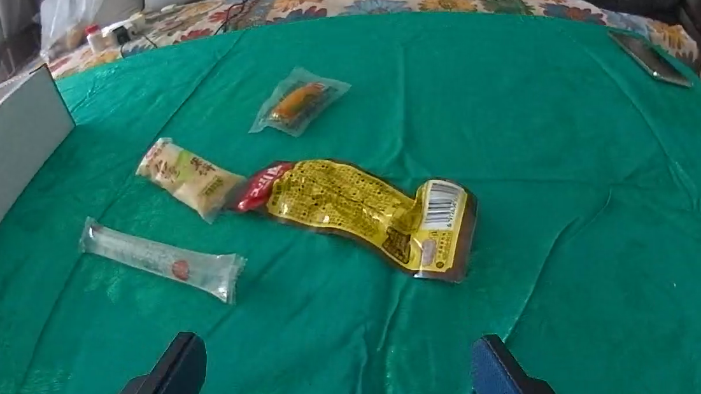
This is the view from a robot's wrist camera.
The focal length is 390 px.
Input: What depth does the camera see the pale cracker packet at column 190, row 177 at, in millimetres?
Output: 275 millimetres.
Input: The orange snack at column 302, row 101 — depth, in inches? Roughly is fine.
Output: 13 inches.
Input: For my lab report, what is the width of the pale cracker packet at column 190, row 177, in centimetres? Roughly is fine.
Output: 4 centimetres.
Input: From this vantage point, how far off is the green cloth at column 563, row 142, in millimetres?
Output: 272 millimetres.
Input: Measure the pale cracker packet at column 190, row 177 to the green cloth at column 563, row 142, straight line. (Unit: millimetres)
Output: 293 millimetres.
